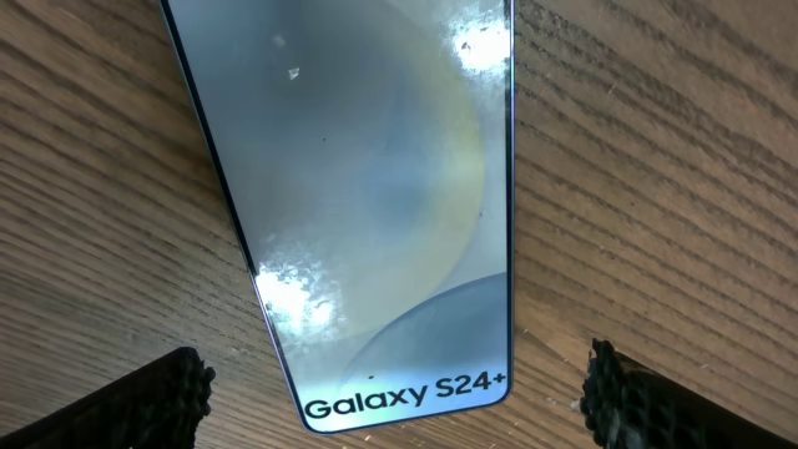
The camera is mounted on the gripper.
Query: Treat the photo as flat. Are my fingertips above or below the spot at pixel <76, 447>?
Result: Above.
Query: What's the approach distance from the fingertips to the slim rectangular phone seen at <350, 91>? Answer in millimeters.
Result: ~29 millimeters.
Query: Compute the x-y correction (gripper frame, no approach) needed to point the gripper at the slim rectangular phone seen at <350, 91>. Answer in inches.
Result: Left 0.4 inches, up 2.3 inches.
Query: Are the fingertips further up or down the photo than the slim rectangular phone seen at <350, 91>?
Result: Down.
